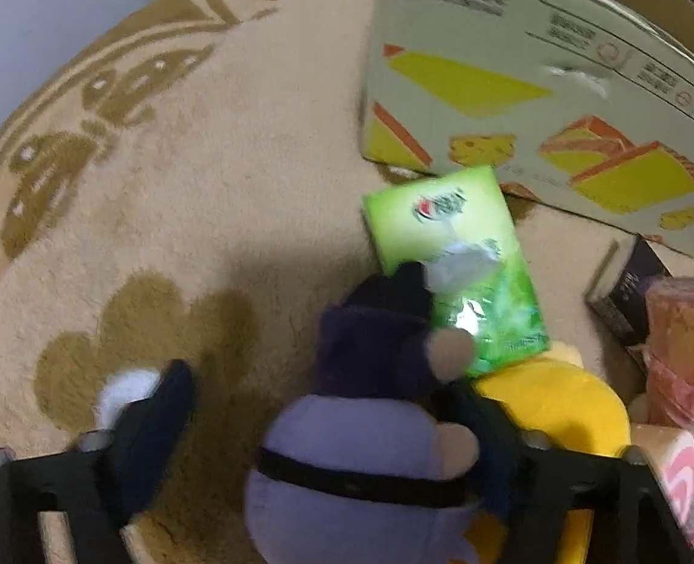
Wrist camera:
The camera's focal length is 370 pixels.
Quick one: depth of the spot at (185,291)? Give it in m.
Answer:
About 0.148 metres.
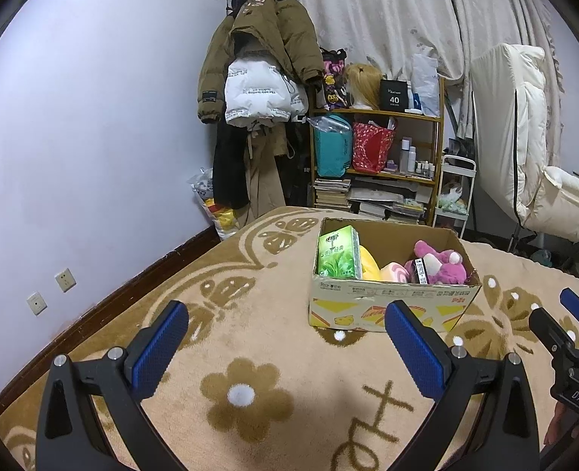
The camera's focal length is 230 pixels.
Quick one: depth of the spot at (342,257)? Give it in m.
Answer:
About 0.282 metres.
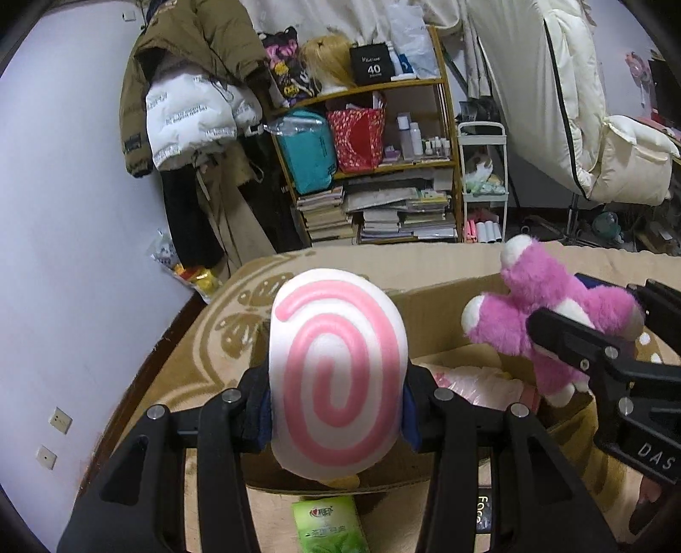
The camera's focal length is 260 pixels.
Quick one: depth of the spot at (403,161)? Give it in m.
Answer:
About 0.948 metres.
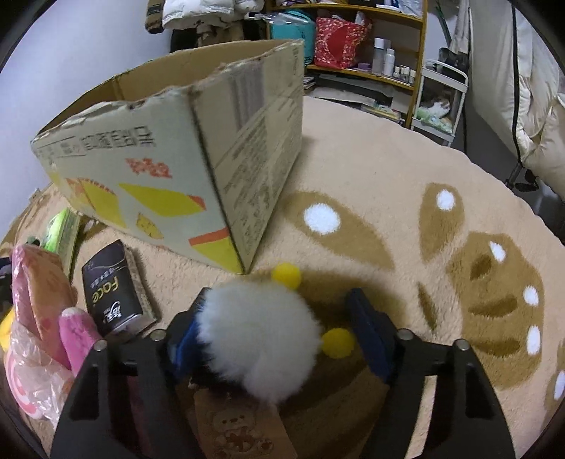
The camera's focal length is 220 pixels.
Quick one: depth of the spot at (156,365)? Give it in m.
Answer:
About 0.053 metres.
